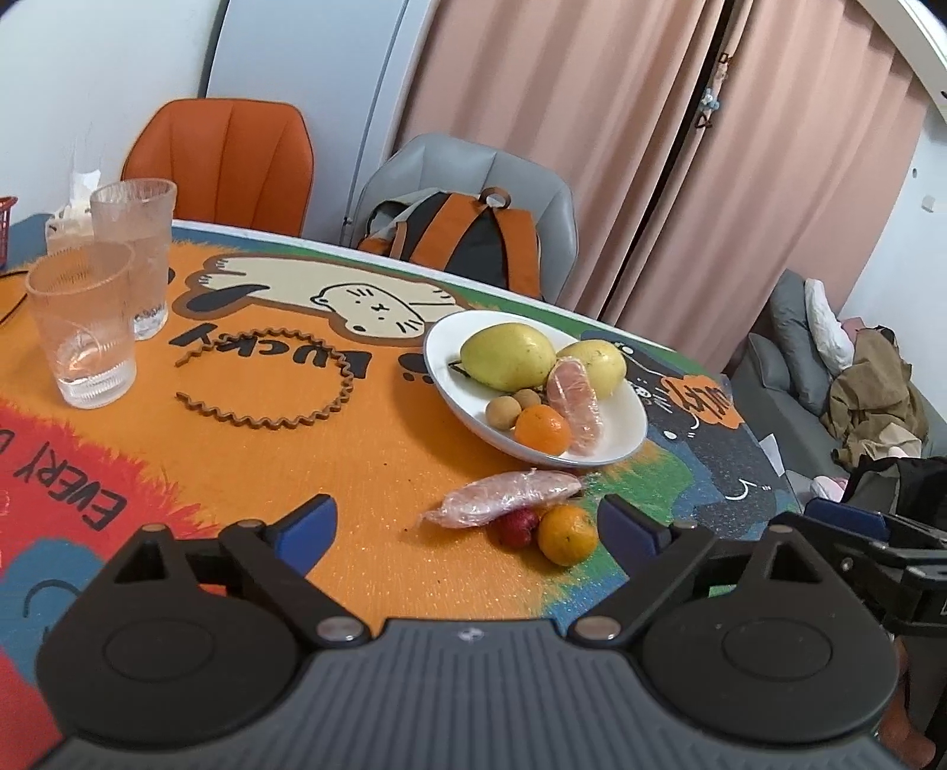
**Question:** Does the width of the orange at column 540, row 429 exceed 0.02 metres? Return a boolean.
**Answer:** true

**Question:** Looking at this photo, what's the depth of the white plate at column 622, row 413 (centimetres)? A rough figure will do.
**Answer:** Roughly 39 centimetres.

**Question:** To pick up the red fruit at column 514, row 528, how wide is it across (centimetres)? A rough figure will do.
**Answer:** That'd be about 3 centimetres.

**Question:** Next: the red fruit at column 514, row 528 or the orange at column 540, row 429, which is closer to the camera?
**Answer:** The red fruit, by the look of it.

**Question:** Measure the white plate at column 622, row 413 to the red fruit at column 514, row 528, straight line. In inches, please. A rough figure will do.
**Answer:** 7 inches

